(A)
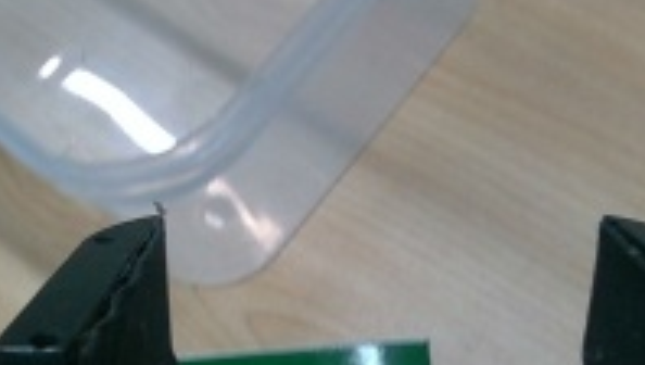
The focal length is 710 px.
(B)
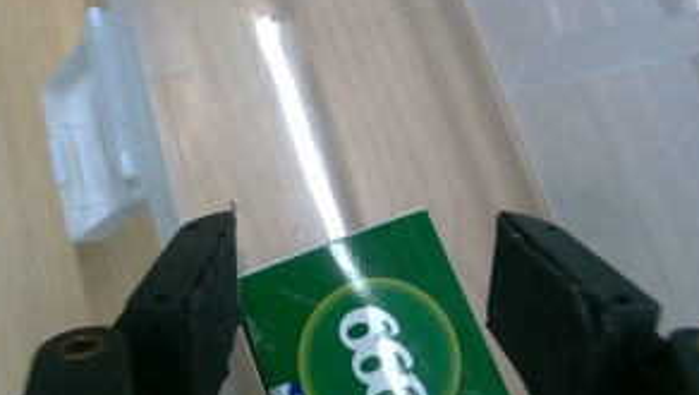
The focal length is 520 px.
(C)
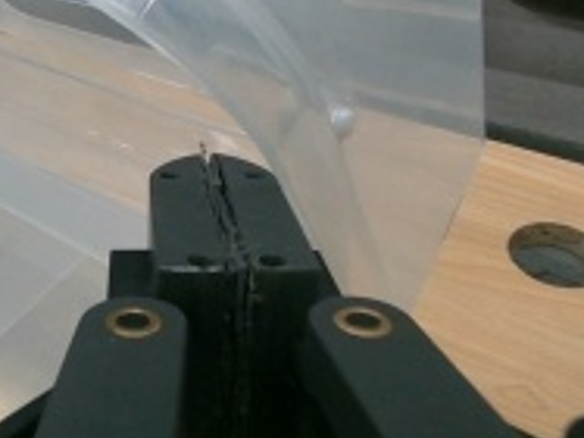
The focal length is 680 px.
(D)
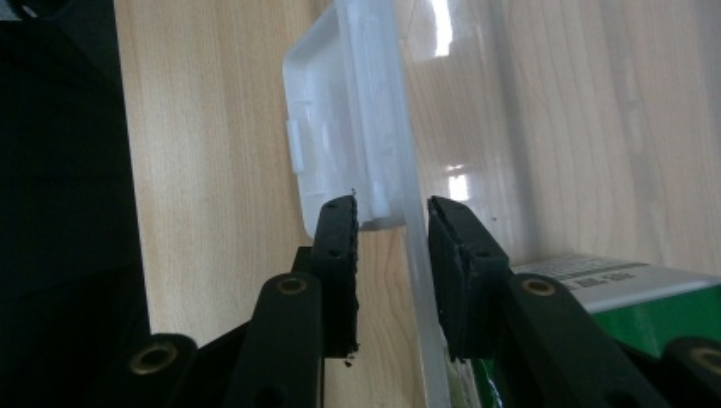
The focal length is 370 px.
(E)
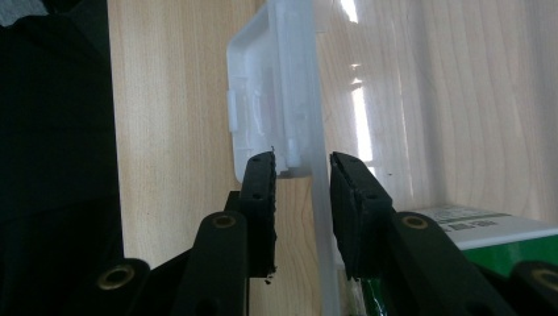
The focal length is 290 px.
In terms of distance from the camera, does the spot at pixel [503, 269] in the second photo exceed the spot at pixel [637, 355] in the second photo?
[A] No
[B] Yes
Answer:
[B] Yes
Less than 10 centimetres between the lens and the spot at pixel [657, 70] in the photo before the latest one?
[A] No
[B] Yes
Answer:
[A] No
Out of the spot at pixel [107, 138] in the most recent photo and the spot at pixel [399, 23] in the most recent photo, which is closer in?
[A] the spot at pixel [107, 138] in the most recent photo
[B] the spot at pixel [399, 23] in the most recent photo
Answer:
[B] the spot at pixel [399, 23] in the most recent photo
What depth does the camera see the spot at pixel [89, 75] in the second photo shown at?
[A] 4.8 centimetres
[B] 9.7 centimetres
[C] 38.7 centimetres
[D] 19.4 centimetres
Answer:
[D] 19.4 centimetres
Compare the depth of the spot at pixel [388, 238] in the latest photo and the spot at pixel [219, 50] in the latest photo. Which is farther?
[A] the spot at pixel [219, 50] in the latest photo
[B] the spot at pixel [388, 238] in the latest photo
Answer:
[A] the spot at pixel [219, 50] in the latest photo
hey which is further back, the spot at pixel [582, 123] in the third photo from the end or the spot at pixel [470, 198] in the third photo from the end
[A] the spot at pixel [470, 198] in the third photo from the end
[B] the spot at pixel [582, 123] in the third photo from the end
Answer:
[B] the spot at pixel [582, 123] in the third photo from the end
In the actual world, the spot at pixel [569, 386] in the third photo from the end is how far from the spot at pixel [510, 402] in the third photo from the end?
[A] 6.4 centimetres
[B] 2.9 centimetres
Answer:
[B] 2.9 centimetres
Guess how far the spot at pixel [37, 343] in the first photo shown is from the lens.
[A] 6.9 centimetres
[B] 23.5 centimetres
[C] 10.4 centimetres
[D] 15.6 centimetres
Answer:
[A] 6.9 centimetres
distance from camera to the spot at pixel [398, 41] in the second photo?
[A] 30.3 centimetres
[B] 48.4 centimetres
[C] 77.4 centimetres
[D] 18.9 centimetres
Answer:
[A] 30.3 centimetres
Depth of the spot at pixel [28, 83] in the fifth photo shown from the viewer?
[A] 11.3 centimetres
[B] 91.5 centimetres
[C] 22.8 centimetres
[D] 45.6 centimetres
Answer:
[C] 22.8 centimetres
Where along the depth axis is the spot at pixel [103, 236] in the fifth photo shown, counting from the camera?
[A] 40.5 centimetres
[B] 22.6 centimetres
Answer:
[B] 22.6 centimetres
